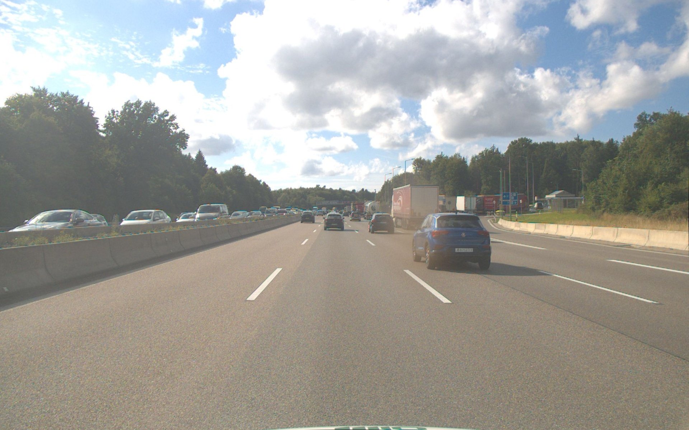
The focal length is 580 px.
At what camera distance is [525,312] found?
905 cm

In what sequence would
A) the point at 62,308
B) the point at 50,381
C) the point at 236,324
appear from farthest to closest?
the point at 62,308, the point at 236,324, the point at 50,381

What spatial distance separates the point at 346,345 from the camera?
6715mm

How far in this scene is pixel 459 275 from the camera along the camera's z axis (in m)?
14.4

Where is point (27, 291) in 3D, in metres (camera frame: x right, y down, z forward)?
(-5.97, 1.40, 10.71)

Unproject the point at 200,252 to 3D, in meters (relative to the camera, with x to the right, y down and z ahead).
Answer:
(-5.76, 1.48, 22.26)

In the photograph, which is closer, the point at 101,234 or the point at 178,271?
the point at 178,271

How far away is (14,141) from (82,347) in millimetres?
84657

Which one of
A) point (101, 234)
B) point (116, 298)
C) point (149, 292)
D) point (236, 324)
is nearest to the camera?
point (236, 324)

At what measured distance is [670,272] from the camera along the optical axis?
616 inches

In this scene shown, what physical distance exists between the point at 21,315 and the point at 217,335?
3.46m

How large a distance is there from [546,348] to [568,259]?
45.4 ft

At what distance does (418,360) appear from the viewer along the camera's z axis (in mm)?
6158

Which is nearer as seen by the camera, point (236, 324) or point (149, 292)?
point (236, 324)

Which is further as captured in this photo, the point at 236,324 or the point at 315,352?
the point at 236,324

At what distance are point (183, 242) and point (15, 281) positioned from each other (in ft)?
39.4

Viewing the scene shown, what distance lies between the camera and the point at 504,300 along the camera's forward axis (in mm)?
10413

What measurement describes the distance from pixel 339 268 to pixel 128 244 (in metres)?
6.13

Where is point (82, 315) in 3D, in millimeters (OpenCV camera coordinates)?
(-3944, 1466, 8543)

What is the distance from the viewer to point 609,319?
8.60m

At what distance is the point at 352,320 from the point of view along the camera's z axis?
8.27m

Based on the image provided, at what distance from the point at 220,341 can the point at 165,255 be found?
13.5 m

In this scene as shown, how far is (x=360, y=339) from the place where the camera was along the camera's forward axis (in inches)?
281
